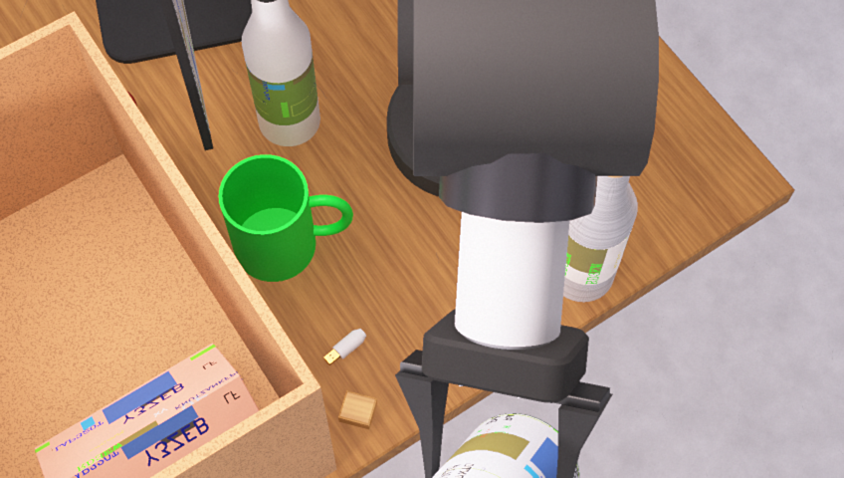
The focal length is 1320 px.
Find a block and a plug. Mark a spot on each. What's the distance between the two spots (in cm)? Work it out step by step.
Block: pixel (357, 409), depth ≈ 113.5 cm
Plug: pixel (345, 346), depth ≈ 116.3 cm
Difference in the image plane ≈ 5.4 cm
Depth difference = 116.3 − 113.5 = 2.8 cm
Straight-line distance = √(difference in the image plane² + depth difference²) = √(5.4² + 2.8²) = 6.1 cm
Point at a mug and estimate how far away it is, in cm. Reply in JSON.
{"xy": [270, 206], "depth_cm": 122.4}
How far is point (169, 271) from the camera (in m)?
1.201
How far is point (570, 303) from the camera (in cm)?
119.4
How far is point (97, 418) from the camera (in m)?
1.104
